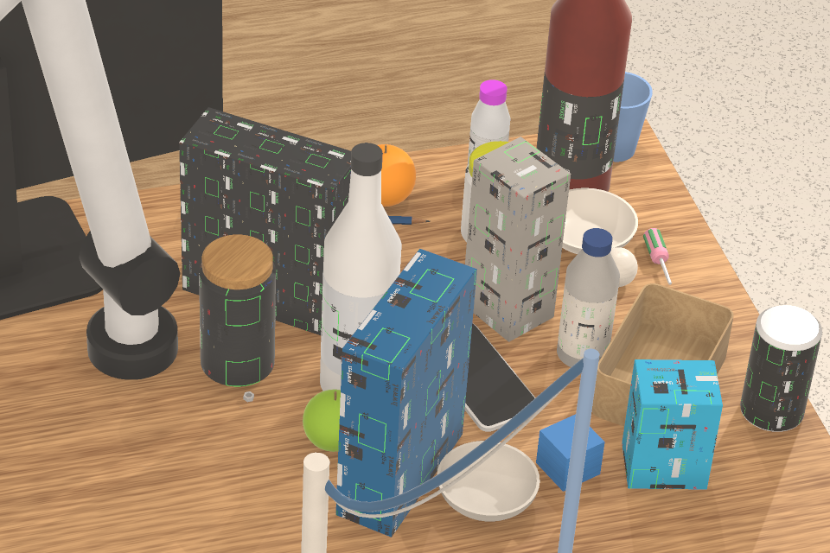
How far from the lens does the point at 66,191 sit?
2.923 m

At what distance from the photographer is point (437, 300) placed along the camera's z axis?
2.201 m

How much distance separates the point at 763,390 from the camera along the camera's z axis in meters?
2.376

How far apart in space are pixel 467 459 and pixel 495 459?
1.228 feet

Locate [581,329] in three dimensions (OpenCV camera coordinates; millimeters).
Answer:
(171, 55, 2429)

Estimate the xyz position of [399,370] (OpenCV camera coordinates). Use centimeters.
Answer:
(-1.4, 8.5, 212.9)

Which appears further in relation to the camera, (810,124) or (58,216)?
(810,124)

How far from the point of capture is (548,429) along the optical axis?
2333mm

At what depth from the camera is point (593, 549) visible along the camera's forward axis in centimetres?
227.7

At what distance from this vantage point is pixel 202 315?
2.376 meters

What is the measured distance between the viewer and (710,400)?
2270 millimetres

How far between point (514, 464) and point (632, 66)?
7.346 ft

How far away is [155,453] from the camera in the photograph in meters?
2.345

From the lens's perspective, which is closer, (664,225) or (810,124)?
(664,225)

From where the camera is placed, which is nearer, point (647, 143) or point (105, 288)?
point (105, 288)

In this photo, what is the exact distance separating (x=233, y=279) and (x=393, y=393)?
0.839ft

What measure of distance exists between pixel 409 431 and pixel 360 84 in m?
0.828
